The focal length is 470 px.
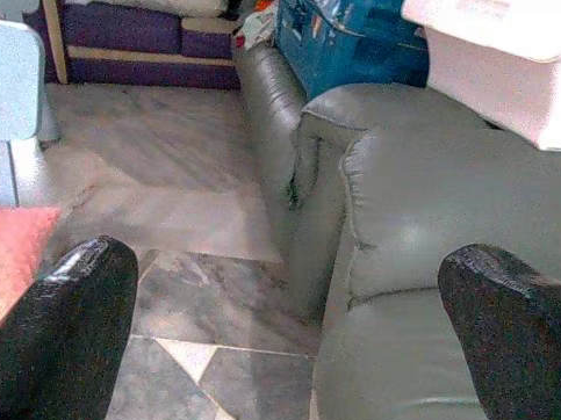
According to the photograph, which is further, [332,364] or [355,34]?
[355,34]

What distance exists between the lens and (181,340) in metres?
1.027

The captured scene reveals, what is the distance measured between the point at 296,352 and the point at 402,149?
0.581 m

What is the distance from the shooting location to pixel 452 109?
2.591 ft

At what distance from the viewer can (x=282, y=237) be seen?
1.157 metres

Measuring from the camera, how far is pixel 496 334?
0.083 m

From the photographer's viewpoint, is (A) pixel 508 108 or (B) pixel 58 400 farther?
(A) pixel 508 108

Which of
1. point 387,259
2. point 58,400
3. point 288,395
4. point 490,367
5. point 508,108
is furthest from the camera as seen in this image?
point 288,395

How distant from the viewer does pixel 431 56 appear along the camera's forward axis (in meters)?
0.867

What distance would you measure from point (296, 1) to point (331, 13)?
0.307m

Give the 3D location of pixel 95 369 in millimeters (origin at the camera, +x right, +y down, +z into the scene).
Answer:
(-30, 26, 74)

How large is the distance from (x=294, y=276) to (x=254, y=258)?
252 millimetres

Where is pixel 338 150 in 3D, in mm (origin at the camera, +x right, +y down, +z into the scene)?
(98, -100, 817)

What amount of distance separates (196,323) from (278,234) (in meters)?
0.292

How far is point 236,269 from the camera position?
123.7 cm

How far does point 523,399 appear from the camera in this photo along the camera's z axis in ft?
0.252

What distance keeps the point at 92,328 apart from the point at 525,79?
0.717 m

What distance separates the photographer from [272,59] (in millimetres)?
1365

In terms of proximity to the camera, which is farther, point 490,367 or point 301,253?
point 301,253

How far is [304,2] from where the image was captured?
3.640 feet

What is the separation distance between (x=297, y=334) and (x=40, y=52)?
0.764 m

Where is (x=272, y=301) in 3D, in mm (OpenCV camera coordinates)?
(-20, 226, 1161)

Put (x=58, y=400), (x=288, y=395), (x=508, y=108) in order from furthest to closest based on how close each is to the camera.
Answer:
1. (x=288, y=395)
2. (x=508, y=108)
3. (x=58, y=400)
